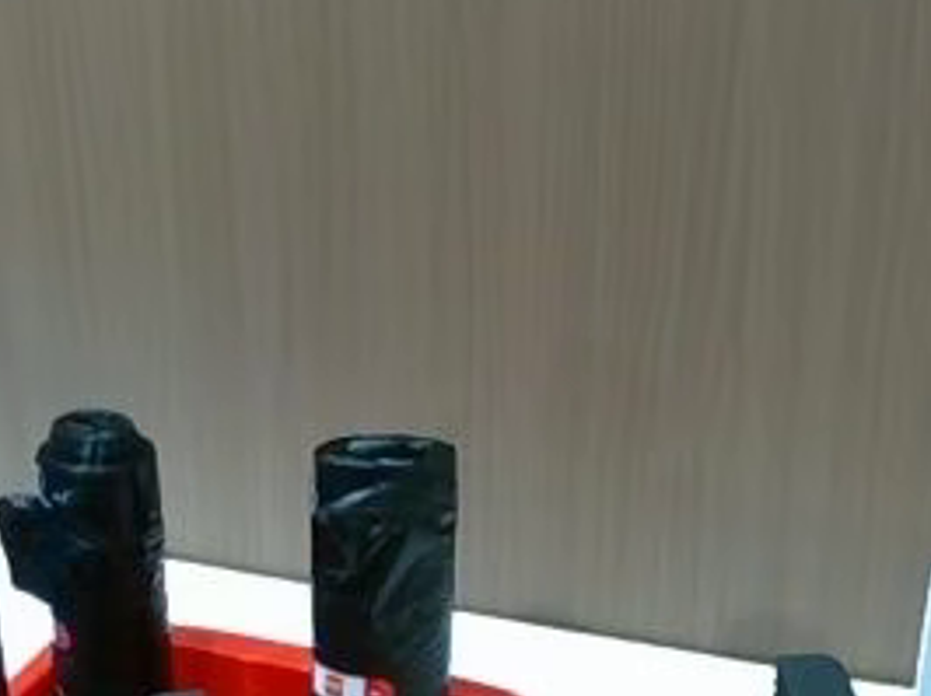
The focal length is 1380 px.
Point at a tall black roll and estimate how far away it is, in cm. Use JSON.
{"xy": [379, 484], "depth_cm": 41.8}
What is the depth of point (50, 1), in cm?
62.5
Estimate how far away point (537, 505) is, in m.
0.63
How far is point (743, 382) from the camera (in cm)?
57.8
